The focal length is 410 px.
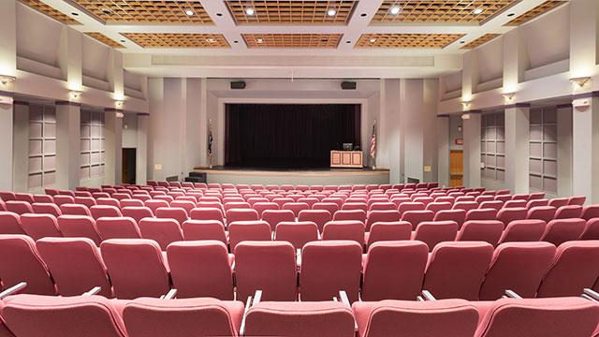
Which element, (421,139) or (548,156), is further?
(421,139)

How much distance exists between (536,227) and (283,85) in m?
17.0

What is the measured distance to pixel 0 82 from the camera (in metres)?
9.36

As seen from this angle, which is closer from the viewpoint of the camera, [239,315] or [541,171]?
[239,315]

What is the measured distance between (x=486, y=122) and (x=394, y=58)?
447 cm

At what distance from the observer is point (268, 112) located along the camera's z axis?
28141 mm

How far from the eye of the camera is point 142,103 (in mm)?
17094

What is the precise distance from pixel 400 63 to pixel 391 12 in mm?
4905

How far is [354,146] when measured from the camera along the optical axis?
2505cm

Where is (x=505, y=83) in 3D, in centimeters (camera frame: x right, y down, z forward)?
(639, -262, 1262)

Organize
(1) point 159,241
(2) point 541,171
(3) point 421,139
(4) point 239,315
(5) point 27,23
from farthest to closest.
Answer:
(3) point 421,139, (2) point 541,171, (5) point 27,23, (1) point 159,241, (4) point 239,315

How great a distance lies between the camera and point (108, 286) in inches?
134

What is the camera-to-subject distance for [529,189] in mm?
13336

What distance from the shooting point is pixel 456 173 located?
17750 millimetres

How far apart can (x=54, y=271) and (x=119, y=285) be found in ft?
1.82

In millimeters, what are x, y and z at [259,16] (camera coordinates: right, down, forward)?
(-1107, -4232, 11352)

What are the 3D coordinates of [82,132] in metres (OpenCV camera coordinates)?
(-7.83, -1.30, 14.73)

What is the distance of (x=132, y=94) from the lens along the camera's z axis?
16.6 m

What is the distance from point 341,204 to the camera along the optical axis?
25.1ft

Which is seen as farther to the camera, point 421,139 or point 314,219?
point 421,139

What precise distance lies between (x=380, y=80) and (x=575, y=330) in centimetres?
1844

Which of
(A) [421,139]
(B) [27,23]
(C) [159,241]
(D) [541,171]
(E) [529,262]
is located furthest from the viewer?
(A) [421,139]

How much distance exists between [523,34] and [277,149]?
61.1 ft
